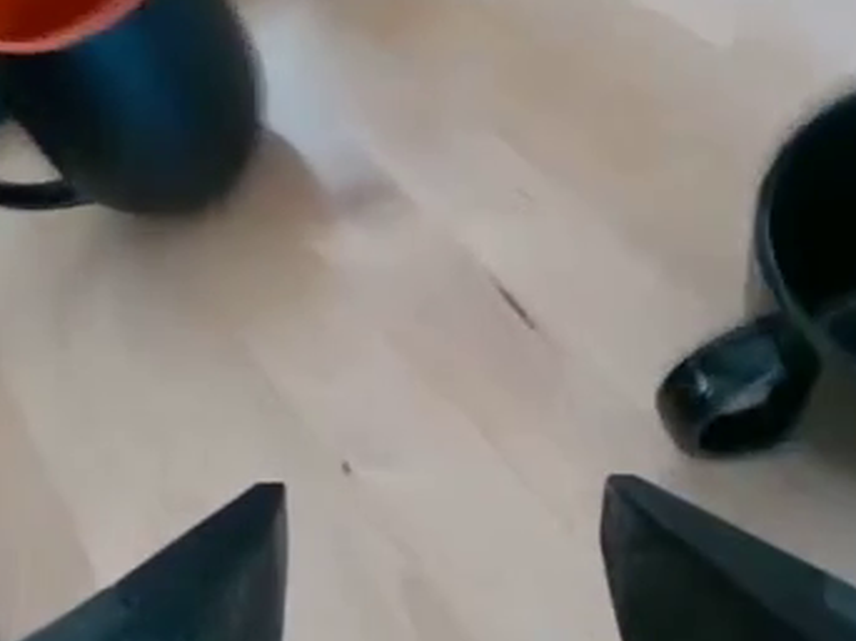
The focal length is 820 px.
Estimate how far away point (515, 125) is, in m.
0.352
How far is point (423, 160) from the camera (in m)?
0.356
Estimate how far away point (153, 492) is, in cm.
31.5
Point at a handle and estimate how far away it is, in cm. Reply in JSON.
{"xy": [732, 395], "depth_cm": 21.2}
